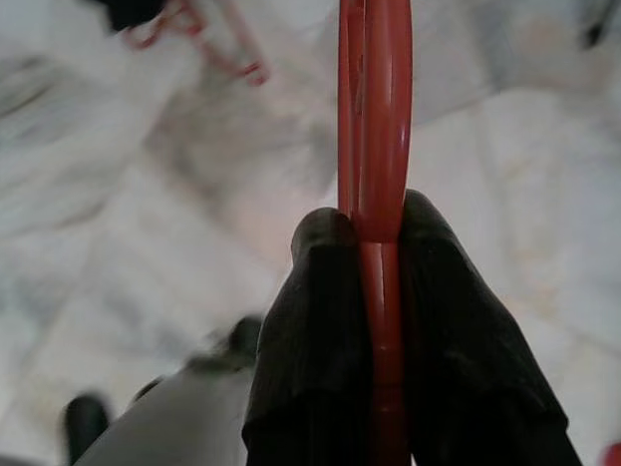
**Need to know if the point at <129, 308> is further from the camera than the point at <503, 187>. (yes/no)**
No

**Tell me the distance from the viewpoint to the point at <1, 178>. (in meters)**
0.673 m

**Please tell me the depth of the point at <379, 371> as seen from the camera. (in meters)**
0.066 m

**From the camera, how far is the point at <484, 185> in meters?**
0.736 m

